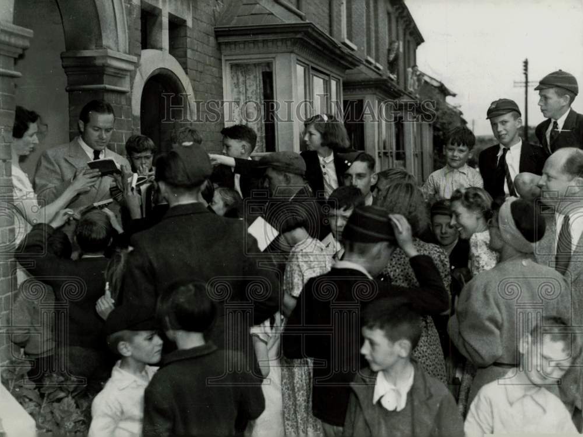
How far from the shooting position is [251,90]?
7.73 m

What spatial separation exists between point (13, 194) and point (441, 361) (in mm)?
2489

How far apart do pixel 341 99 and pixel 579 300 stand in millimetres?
7991

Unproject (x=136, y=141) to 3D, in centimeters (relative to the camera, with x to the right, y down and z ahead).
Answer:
(-99, -49, 448)

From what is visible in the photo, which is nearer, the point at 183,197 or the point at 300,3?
the point at 183,197

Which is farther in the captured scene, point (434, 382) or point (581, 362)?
point (581, 362)

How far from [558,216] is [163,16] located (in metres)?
4.24

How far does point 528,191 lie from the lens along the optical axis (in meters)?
3.93

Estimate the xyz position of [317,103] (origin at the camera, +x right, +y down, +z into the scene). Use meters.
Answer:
(0.34, -1.51, 9.21)

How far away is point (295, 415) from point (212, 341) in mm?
737

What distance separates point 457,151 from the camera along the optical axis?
185 inches

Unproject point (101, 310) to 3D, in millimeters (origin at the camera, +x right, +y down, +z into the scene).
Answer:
(-922, 448, 3389)

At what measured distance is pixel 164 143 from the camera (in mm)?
6739

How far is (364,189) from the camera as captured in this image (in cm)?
424

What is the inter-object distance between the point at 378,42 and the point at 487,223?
41.2ft

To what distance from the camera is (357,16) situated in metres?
13.4

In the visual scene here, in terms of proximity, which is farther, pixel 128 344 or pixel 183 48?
pixel 183 48

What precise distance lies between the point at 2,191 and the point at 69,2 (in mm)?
2049

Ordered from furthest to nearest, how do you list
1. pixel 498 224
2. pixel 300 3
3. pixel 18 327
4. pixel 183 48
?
pixel 300 3 → pixel 183 48 → pixel 18 327 → pixel 498 224

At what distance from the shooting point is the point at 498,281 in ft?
10.0

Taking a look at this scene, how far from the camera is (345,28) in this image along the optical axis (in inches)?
474

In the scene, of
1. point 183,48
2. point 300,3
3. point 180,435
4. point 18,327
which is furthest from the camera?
point 300,3

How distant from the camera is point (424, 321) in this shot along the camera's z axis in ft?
10.1
